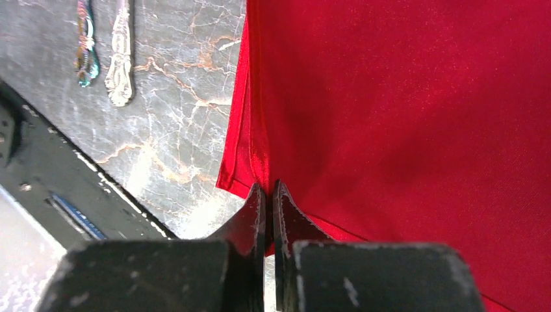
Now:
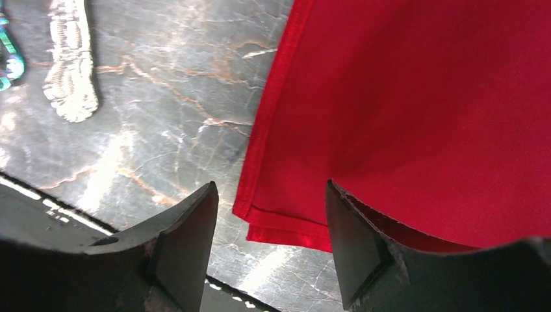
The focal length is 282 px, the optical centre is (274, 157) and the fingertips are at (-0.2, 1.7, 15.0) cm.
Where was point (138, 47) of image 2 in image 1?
[157, 50]
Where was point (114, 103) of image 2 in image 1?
[142, 92]
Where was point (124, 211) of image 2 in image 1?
[144, 185]
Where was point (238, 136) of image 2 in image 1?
[219, 115]
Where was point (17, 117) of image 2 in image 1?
[92, 107]
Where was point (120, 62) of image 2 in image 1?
[147, 61]
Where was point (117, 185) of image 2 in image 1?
[141, 161]
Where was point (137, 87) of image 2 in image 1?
[155, 79]
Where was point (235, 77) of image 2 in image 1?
[215, 65]
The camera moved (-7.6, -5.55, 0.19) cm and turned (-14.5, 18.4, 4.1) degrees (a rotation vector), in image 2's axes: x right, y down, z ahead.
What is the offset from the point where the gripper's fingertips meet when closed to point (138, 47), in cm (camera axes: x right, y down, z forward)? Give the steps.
Match in image 1: (157, 50)
Lens distortion: small
Without the rotation = (157, 50) rotated by (14.5, -18.4, -4.1) degrees = (-20, -69)
Shift in x = -20 - 138 = -158 px
Pixels from centre = -20 - 274 = -294 px
Depth = (focal length × move right - pixels from centre × move ahead) / shift = (282 × (-7.6) - (-294) × 0.19) / (-158) = (-2143.2 - (-55.86)) / (-158) = -2087.34 / (-158) = 13.2 cm
Right of the camera = (x - centre x) × depth / focal length = (138 - 274) × 13.2 / 282 = -6.4 cm
Down from the camera = (y - centre y) × depth / focal length = (47 - 157) × 13.2 / 282 = -5.1 cm
Offset = (right, down, depth) - fingertips = (-6.4, -5.1, 13.2) - (-0.2, 1.7, 15.0) = (-6.2, -6.8, -1.8) cm
Between the fingers? no
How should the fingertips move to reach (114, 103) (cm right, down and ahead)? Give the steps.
Match in image 1: (142, 92)
Lens distortion: small
Without the rotation = (142, 92) rotated by (14.5, -18.4, -4.1) degrees = (-29, -3)
Shift in x = -29 - 114 = -143 px
Pixels from centre = -29 - 274 = -303 px
Depth = (focal length × move right - pixels from centre × move ahead) / shift = (282 × (-7.6) - (-303) × 0.19) / (-143) = (-2143.2 - (-57.57)) / (-143) = -2085.63 / (-143) = 14.6 cm
Right of the camera = (x - centre x) × depth / focal length = (114 - 274) × 14.6 / 282 = -8.3 cm
Down from the camera = (y - centre y) × depth / focal length = (103 - 157) × 14.6 / 282 = -2.8 cm
Offset = (right, down, depth) - fingertips = (-8.3, -2.8, 14.6) - (-0.2, 1.7, 15.0) = (-8.1, -4.5, -0.4) cm
Between the fingers? no
